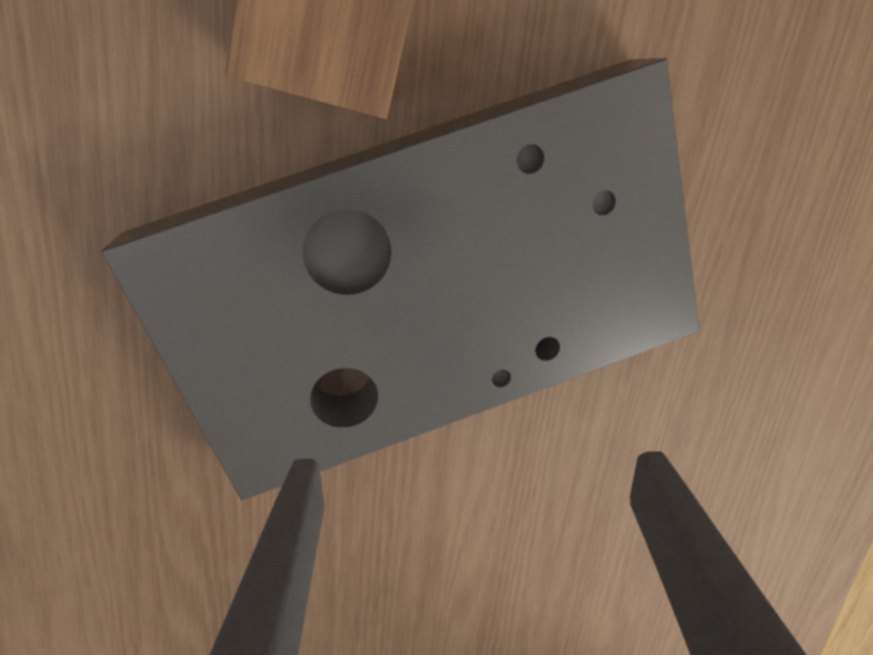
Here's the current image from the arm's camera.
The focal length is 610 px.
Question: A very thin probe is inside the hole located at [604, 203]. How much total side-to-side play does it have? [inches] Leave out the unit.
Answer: 0.4

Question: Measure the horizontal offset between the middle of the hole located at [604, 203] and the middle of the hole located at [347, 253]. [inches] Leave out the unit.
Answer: 3.7

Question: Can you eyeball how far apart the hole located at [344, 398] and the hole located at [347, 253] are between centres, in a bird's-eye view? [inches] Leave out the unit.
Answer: 2.2

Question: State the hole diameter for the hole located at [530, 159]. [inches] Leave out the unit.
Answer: 0.4

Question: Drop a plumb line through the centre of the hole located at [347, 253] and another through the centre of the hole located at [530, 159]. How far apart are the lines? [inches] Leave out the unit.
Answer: 2.8

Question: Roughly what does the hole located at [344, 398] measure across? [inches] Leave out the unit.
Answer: 1.0

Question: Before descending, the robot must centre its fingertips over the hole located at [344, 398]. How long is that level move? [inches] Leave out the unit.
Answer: 1.8

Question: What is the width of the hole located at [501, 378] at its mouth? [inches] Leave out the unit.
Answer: 0.3

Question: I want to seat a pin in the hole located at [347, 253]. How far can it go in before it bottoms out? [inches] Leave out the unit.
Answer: 0.3

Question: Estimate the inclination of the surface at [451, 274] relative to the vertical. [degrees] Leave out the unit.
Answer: 90

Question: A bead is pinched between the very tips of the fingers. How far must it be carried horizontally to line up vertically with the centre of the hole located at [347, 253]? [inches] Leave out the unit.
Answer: 1.0

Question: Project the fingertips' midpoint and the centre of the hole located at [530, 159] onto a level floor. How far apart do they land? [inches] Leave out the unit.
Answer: 2.6

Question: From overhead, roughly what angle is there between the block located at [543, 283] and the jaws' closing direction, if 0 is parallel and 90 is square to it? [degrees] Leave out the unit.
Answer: 16

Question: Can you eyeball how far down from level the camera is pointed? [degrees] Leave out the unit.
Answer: 65

